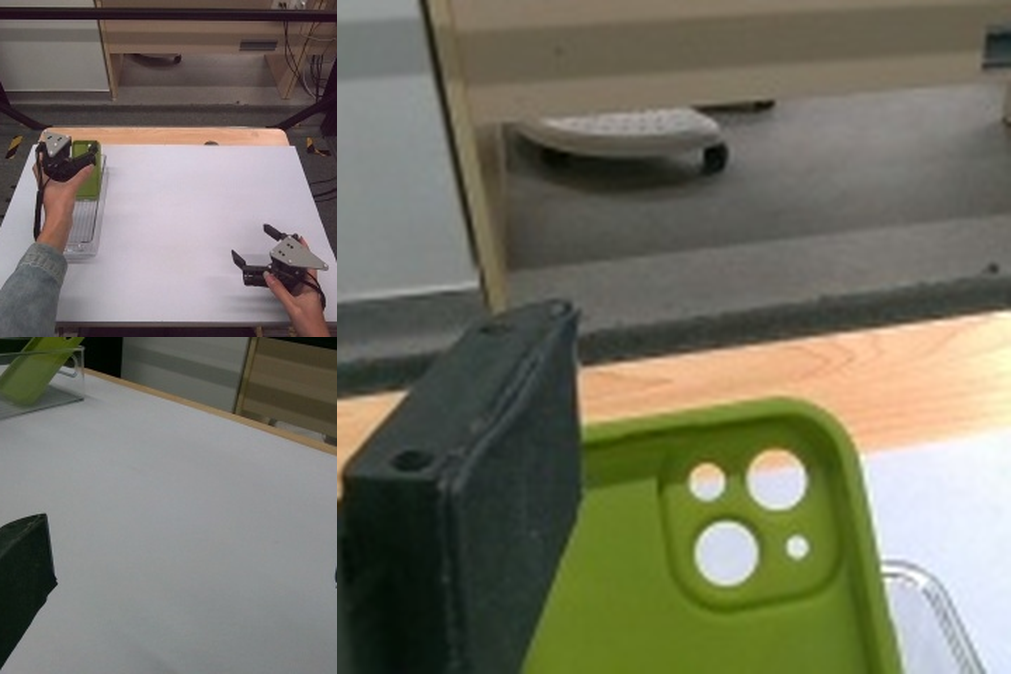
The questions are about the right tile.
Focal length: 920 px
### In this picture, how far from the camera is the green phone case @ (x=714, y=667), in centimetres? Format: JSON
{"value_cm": 17.7}

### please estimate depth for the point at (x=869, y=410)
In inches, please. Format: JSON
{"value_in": 14.5}

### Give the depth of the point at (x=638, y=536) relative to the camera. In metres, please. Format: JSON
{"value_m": 0.183}

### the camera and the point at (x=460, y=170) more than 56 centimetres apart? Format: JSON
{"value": true}

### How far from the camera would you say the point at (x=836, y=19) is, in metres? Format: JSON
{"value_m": 1.310}

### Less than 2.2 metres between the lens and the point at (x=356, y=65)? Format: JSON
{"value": true}

